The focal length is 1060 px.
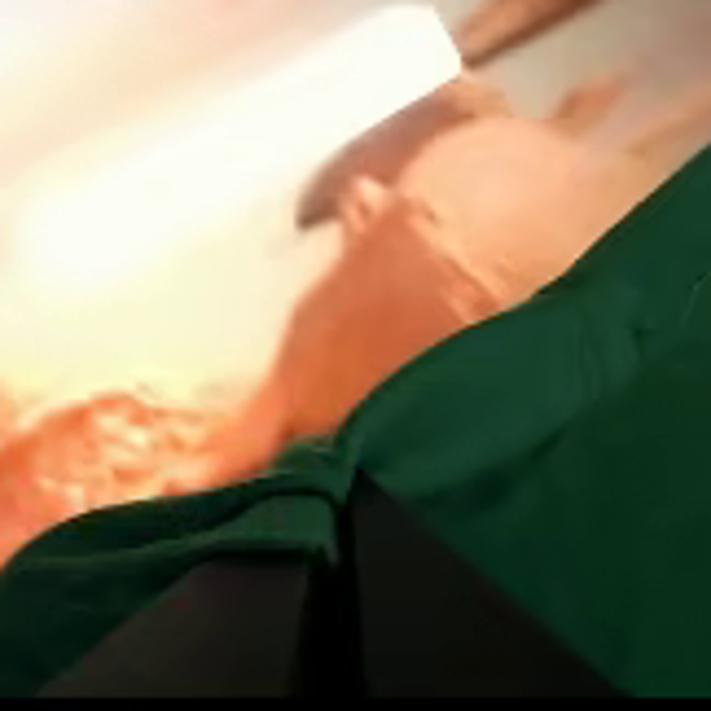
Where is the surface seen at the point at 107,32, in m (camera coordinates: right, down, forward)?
(-0.078, -0.102, 0.330)

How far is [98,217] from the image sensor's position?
0.33 m

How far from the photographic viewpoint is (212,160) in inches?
13.24

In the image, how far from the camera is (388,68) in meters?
0.36

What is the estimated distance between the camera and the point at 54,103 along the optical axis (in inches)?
12.74

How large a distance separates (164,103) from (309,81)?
4.9cm

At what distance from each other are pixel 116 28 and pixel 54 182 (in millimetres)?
54

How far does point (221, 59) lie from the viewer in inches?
13.38

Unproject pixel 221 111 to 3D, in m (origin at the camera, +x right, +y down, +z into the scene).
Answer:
(-0.043, -0.079, 0.338)

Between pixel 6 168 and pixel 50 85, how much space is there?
0.098ft

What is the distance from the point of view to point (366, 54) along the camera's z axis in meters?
0.35

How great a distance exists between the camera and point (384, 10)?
358mm

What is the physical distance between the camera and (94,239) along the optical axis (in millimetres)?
324

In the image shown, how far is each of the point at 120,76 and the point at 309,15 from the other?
0.07m

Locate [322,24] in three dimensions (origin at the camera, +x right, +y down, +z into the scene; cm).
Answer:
(-1.1, -11.1, 35.1)

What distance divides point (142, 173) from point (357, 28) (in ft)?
0.29

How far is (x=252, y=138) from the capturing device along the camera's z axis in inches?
13.40
